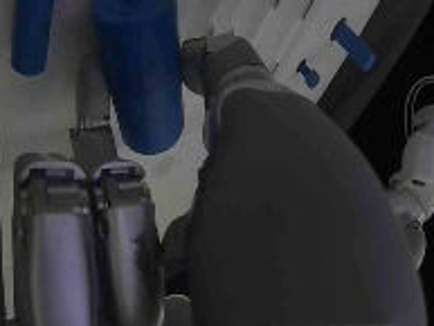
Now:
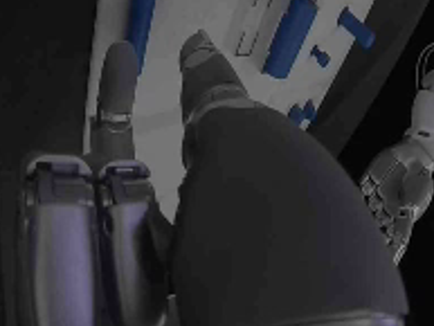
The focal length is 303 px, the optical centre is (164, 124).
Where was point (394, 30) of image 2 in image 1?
[383, 55]
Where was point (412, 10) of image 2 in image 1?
[402, 35]
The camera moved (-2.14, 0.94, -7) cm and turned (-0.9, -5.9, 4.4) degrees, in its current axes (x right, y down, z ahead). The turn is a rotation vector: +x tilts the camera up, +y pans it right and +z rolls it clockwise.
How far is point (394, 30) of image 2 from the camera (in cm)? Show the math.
Same point in image 1: (383, 55)
Lens distortion: too large to triangulate
Depth by eye: about 48.3 cm
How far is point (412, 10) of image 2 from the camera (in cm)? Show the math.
Same point in image 1: (402, 35)
Lens distortion: too large to triangulate
Depth by eye: about 49.3 cm
